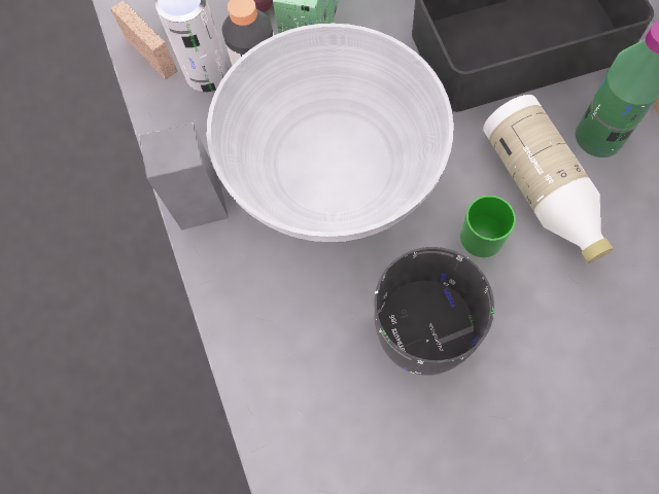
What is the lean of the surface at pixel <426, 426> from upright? approx. 90°
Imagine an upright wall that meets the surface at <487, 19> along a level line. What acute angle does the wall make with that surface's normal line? approx. 0°
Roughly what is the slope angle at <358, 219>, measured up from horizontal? approx. 41°
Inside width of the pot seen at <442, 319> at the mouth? approx. 10.9 cm
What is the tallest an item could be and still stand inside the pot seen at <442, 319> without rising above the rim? approx. 8.5 cm
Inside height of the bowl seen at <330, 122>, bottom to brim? approx. 8.7 cm
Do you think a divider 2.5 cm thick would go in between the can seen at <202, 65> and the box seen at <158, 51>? no
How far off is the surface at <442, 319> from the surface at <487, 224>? approx. 12.2 cm
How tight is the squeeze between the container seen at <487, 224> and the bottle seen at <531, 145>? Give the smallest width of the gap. approx. 3.1 cm
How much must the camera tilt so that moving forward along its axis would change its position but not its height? approx. 69°
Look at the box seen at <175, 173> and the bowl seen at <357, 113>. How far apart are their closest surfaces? approx. 0.5 cm
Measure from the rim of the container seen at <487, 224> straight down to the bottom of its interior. approx. 4.7 cm
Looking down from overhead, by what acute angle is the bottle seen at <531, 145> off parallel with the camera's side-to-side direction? approx. 66°
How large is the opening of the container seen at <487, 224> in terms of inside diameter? approx. 4.8 cm
